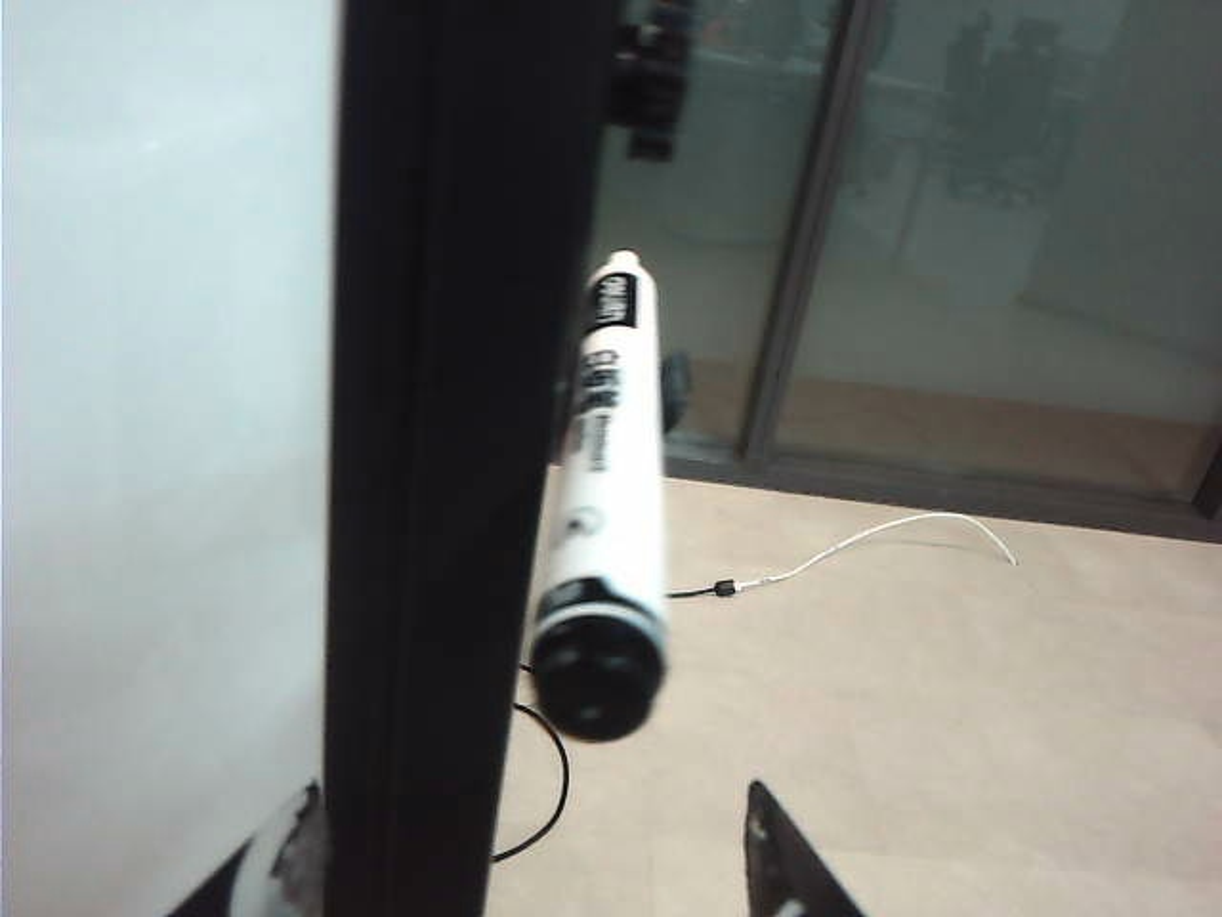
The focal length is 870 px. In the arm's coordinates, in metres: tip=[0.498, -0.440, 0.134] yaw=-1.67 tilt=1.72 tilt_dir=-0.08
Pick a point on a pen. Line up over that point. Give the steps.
Pen: at (611, 516)
Spot straight below the gripper: (540, 793)
Error right in the picture ~ 0.003 m
Error up in the picture ~ 0.016 m
Picture right, in the arm's axes = (cos(yaw), sin(yaw)) = (cos(-1.67), sin(-1.67)) = (-0.099, -0.995)
Picture up, in the arm's axes = (-sin(yaw), cos(yaw)) = (0.995, -0.099)
Move = error right * picture right + error up * picture up = 0.003 * (-0.099, -0.995) + 0.016 * (0.995, -0.099) = (0.016, -0.005) m
Target = tip + move = (0.498, -0.440) + (0.016, -0.005) = (0.514, -0.445) m
Length of the move = sqrt(0.016**2 + (-0.005)**2) = 0.017 m
Already lined up (within 0.02 m)? 0.017 < 0.02, so yes
